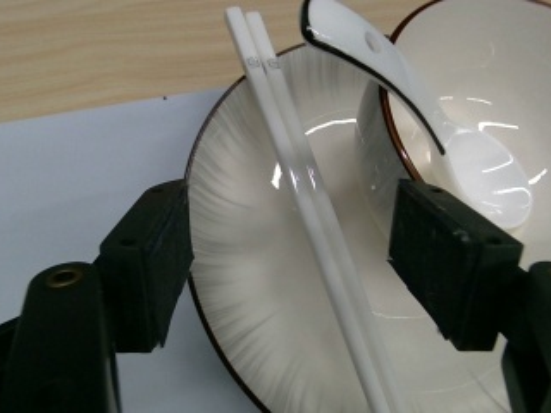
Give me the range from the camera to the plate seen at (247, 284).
It's about 0.146 m away.
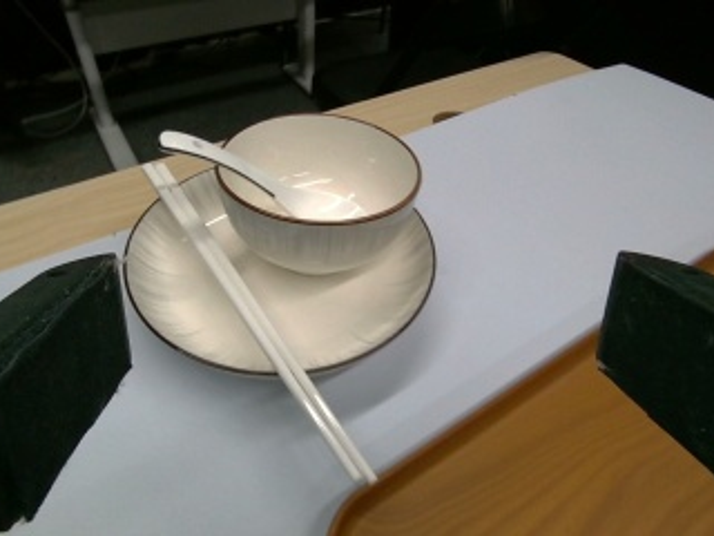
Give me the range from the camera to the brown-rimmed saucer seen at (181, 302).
It's about 0.275 m away.
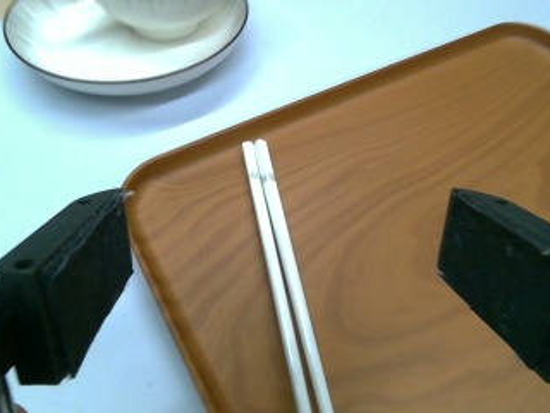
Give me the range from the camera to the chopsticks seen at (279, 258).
It's about 0.198 m away.
